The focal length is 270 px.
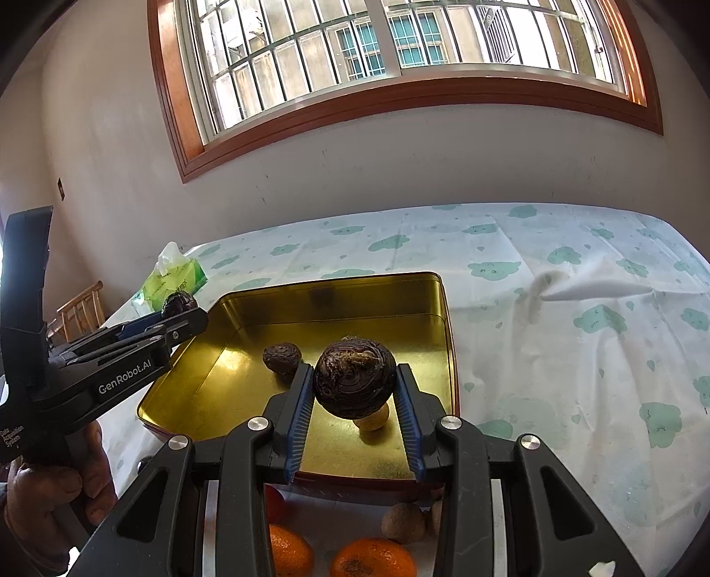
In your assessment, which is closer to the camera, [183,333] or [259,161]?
[183,333]

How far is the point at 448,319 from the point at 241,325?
241mm

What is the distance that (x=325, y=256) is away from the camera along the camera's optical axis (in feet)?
1.428

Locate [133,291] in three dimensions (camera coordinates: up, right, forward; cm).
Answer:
(6.6, -144.7, 136.4)

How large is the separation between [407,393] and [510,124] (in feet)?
2.124

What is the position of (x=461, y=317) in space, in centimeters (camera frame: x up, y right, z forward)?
(-1.5, 10.3, 24.8)

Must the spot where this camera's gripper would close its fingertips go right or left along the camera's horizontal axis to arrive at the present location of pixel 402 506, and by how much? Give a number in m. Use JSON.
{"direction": "right", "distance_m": 0.024}

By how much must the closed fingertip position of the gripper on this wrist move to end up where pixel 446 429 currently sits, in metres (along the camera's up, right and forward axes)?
(0.000, 0.025, -0.060)

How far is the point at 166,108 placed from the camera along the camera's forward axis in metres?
0.600

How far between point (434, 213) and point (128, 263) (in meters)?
1.660

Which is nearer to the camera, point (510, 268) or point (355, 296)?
point (355, 296)

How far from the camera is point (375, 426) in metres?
0.165

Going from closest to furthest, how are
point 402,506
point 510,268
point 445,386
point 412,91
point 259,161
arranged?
point 402,506 → point 445,386 → point 510,268 → point 412,91 → point 259,161

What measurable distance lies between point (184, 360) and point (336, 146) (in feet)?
1.962

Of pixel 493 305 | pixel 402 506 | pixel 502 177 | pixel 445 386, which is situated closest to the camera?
pixel 402 506

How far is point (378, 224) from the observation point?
49.9cm

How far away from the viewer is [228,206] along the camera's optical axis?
79.9 centimetres

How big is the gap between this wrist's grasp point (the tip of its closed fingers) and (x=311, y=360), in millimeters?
126

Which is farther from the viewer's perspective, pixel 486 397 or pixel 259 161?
pixel 259 161

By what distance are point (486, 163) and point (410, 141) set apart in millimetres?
184

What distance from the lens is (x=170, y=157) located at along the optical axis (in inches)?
29.04

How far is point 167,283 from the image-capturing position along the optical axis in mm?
394

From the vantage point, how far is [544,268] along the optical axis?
0.273 metres

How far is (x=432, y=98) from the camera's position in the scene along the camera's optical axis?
463 millimetres

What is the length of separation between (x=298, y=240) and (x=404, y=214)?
0.216 m

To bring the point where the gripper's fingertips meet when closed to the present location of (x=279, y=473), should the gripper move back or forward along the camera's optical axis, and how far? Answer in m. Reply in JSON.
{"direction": "back", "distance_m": 0.069}

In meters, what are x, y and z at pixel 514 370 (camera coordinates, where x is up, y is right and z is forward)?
(-0.052, 0.123, 0.178)
